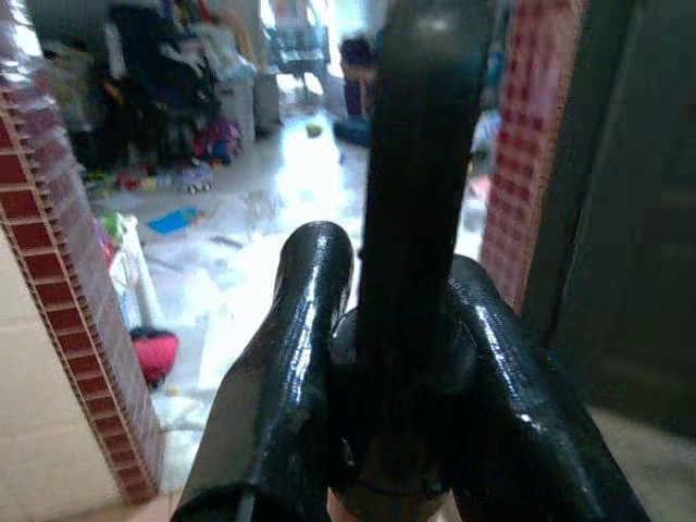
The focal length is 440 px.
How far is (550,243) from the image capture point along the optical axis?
0.939 meters

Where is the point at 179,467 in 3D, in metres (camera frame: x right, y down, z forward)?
(-0.387, 0.470, 1.007)

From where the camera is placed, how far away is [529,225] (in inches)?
36.28

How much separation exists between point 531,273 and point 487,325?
3.214 feet

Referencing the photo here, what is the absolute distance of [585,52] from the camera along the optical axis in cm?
75.9

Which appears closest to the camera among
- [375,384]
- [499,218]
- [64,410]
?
[375,384]

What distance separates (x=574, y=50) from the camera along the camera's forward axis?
2.479 ft

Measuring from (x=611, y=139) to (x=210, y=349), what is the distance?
116.7 cm

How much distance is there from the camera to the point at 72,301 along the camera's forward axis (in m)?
0.686

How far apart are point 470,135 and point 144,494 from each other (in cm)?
109.8

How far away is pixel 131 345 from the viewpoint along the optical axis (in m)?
0.926

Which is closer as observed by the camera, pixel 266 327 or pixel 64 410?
pixel 266 327

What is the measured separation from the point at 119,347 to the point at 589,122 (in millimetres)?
969

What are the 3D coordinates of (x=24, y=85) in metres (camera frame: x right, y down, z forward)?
(-0.439, -0.234, 0.600)

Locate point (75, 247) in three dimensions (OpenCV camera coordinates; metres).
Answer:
(-0.425, -0.019, 0.687)

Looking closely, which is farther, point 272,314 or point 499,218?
point 499,218

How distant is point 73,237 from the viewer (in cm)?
68.3

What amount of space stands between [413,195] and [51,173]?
0.736 meters

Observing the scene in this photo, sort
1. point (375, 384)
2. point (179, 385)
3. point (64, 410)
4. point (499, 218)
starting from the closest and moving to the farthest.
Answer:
1. point (375, 384)
2. point (64, 410)
3. point (499, 218)
4. point (179, 385)

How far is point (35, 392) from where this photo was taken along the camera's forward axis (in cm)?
74.8

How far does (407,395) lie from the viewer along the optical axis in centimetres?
6.3

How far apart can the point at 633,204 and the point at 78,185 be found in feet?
3.344

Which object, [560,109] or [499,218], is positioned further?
[499,218]
